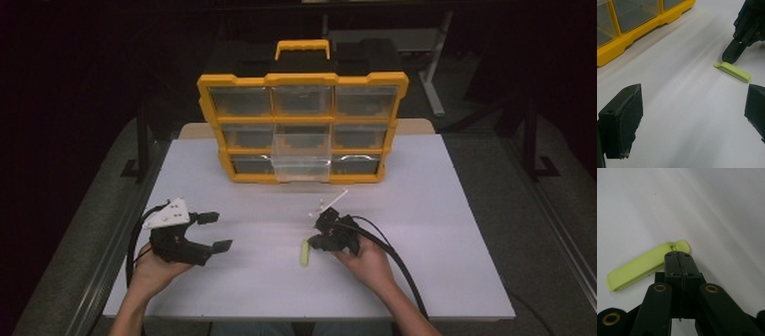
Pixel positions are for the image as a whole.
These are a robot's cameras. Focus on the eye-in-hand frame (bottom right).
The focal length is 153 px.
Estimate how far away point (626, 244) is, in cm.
13.0
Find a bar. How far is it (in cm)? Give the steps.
Position in the image: (642, 265)
Opposite edges: (607, 285), (686, 242)
Size in the image = √((686 − 607)² + (285 − 242)²) = 90 px
True size ≈ 6.7 cm
Distance from the camera = focal length × true size / size in the image = 153 × 6.7 / 90 = 11.4 cm
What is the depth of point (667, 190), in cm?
14.1
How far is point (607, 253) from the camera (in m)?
0.131
